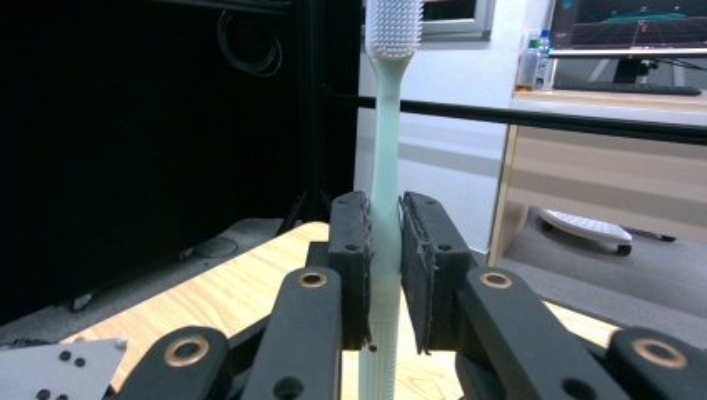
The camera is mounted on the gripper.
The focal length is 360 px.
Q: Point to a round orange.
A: I don't see the round orange anywhere in the frame.
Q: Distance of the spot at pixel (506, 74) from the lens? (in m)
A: Roughly 1.31 meters.
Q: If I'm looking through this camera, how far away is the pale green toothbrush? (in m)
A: Roughly 0.10 meters.
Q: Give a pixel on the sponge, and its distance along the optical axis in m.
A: I don't see the sponge anywhere in the frame.
